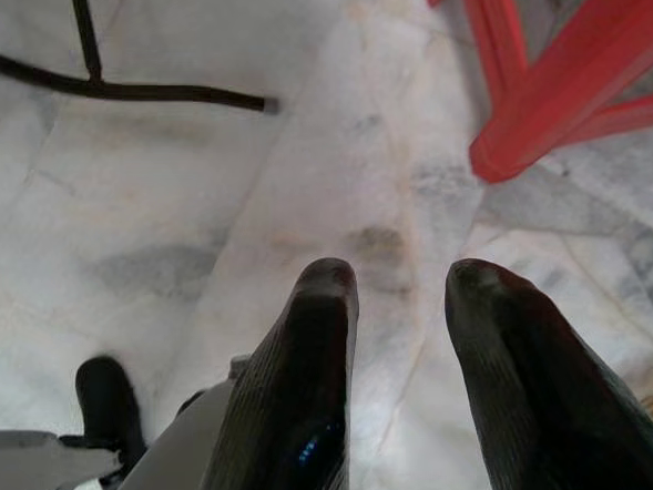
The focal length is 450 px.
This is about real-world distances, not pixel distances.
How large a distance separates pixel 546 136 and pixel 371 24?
344 millimetres

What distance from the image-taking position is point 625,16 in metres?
0.36

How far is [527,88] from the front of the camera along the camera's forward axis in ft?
1.64

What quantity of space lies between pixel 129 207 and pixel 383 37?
475 mm

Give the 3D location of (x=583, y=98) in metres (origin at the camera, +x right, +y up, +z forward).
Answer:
(0.262, 0.150, 0.449)

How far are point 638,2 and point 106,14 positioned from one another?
73.4 cm

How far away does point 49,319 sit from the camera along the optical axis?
67.0cm

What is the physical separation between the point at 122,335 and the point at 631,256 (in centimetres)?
76.8

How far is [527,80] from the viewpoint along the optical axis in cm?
50.0

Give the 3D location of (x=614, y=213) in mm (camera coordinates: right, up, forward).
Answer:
(440, 48, 672)

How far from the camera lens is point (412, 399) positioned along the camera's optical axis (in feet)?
2.13

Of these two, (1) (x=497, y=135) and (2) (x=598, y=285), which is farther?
(2) (x=598, y=285)

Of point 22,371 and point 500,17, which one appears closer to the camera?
point 500,17

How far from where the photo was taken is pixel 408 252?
26.32 inches

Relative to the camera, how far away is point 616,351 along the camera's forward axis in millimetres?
653

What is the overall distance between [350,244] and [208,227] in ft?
0.70

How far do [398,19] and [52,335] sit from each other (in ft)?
2.35

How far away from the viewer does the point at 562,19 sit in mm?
698

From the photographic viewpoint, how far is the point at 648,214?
2.206 feet

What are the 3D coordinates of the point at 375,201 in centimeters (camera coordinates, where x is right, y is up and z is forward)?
(7.4, 6.6, 67.7)

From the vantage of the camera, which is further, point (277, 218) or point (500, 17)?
point (277, 218)
